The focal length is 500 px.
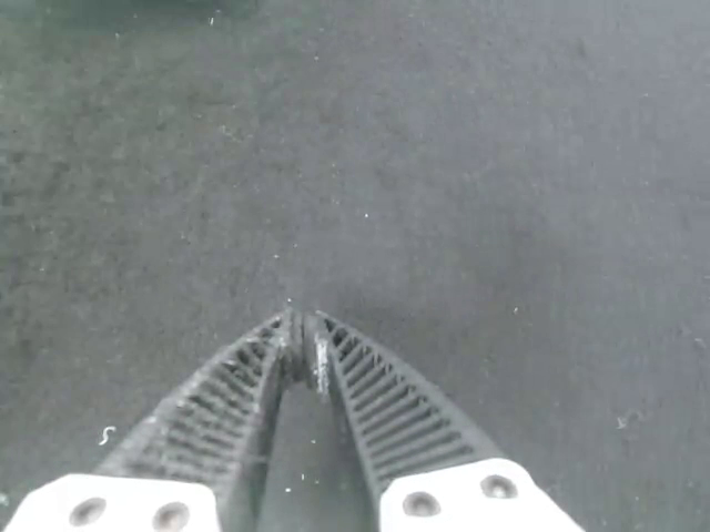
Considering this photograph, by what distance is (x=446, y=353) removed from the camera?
174 mm

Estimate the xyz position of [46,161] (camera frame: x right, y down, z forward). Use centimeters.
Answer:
(-9.5, -3.1, 15.9)

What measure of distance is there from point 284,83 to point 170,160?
0.052 meters

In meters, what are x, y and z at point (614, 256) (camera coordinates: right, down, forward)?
(0.107, -0.001, 0.205)

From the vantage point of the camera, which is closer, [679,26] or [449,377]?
[449,377]

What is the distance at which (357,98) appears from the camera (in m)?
0.194

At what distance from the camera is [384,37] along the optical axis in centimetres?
20.6

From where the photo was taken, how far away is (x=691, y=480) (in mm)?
185

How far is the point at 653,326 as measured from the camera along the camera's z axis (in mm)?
200

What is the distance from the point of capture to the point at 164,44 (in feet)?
0.591

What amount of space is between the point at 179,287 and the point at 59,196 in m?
0.046

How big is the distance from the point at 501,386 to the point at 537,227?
6.4cm

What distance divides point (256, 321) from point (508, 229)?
0.102 metres

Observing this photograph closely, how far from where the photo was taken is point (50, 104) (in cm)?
16.4

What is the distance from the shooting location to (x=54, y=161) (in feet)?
0.523

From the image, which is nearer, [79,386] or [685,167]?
[79,386]

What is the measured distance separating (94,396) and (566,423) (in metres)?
0.153

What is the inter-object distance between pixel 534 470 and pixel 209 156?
6.01 inches

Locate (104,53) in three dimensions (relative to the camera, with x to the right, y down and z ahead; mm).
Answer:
(-84, -71, 174)

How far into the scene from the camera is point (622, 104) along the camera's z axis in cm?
23.1

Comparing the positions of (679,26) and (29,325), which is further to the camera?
(679,26)
